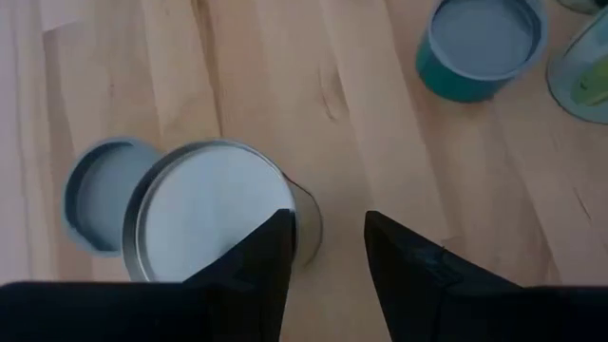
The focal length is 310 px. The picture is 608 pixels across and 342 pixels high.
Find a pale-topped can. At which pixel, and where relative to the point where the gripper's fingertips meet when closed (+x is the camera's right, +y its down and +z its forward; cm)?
(214,223), offset (-4.2, -0.2, -0.1)

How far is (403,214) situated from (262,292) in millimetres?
152

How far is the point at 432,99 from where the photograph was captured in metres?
0.204

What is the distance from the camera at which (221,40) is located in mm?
234

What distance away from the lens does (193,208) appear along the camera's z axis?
10.9 cm

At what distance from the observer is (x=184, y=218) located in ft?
0.356

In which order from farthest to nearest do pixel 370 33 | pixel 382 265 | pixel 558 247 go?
pixel 370 33 → pixel 558 247 → pixel 382 265

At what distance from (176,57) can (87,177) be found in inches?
4.54

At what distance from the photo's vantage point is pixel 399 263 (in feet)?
0.253

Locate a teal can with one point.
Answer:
[480,43]

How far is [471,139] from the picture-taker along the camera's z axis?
0.197m

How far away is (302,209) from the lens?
20.4 centimetres

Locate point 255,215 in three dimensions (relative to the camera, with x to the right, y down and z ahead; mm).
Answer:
(-18, 14, 108)

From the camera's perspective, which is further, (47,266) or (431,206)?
(47,266)

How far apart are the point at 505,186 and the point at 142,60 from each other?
0.277 meters

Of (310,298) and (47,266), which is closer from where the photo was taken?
(310,298)

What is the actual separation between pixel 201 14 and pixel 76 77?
0.378ft

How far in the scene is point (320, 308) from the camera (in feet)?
0.631

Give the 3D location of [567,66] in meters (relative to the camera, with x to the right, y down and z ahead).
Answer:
(0.152, -0.062, 0.176)
